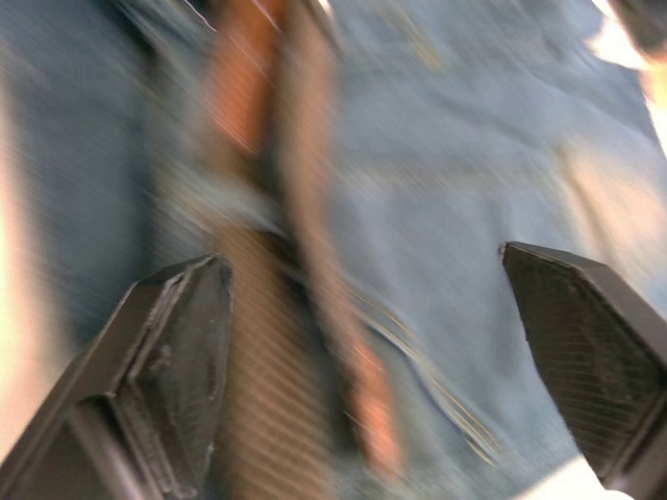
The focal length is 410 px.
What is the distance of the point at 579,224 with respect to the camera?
255mm

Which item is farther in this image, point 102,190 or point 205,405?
point 102,190

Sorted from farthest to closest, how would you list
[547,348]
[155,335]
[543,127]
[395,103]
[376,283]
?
[543,127] → [395,103] → [376,283] → [547,348] → [155,335]

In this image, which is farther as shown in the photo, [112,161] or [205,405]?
[112,161]

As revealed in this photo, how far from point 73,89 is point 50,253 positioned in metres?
0.06

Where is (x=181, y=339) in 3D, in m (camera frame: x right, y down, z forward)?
(-0.025, 0.015, 0.067)

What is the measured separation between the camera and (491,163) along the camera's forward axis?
23.6cm

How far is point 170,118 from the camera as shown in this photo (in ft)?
0.50

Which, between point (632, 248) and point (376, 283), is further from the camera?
point (632, 248)

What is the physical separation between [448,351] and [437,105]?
13.5 cm

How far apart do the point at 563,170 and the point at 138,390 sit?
28.2cm

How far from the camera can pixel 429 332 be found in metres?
0.17

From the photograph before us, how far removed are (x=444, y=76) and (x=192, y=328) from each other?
22.5 cm

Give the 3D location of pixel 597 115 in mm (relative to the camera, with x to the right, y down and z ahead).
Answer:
(196, -99, 302)

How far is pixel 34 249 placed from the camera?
126 mm

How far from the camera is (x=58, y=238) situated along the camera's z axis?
0.423 feet

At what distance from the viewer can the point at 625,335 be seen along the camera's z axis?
61 millimetres

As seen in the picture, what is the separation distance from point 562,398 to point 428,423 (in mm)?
89

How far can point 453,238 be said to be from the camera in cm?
20.4

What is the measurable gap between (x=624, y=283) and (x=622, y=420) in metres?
0.02

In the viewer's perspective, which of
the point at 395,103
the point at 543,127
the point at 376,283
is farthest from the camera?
the point at 543,127

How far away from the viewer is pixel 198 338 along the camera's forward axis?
74 mm

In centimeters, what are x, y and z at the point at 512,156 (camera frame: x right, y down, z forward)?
(10.7, -5.5, 24.6)
